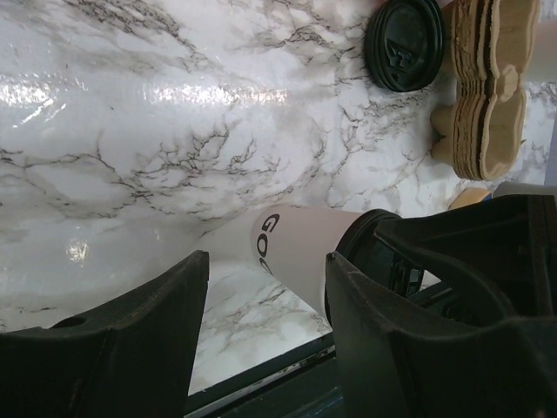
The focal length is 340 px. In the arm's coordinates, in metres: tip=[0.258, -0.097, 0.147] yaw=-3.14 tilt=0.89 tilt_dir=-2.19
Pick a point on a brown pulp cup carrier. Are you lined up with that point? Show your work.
Brown pulp cup carrier: at (490, 45)
Going straight down, the gripper lands at: (168, 210)
Offset right in the image ≈ 0.292 m
Offset up in the image ≈ 0.144 m
Image right, in the arm's axes = (cos(yaw), sin(yaw)) = (cos(-3.14), sin(-3.14)) = (-1.000, -0.002)
Image up, in the arm's axes = (-sin(yaw), cos(yaw)) = (0.002, -1.000)
Move = offset right × image right + offset up × image up = 0.292 × (-1.000, -0.002) + 0.144 × (0.002, -1.000) = (-0.292, -0.145) m
Target = tip + move = (0.258, -0.097) + (-0.292, -0.145) = (-0.034, -0.242) m
Distance to move = √((-0.292)² + (-0.145)²) = 0.326 m
Lined up (within 0.02 m)? 0.326 ≥ 0.02, so no
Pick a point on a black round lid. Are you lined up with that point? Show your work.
Black round lid: at (405, 35)
Going straight down, the gripper lands at: (168, 210)
Offset right in the image ≈ 0.237 m
Offset up in the image ≈ 0.158 m
Image right, in the arm's axes = (cos(yaw), sin(yaw)) = (cos(-3.14), sin(-3.14)) = (-1.000, -0.002)
Image up, in the arm's axes = (-sin(yaw), cos(yaw)) = (0.002, -1.000)
Move = offset right × image right + offset up × image up = 0.237 × (-1.000, -0.002) + 0.158 × (0.002, -1.000) = (-0.237, -0.158) m
Target = tip + move = (0.258, -0.097) + (-0.237, -0.158) = (0.021, -0.255) m
Distance to move = √((-0.237)² + (-0.158)²) = 0.285 m
Lined up (within 0.02 m)? 0.285 ≥ 0.02, so no
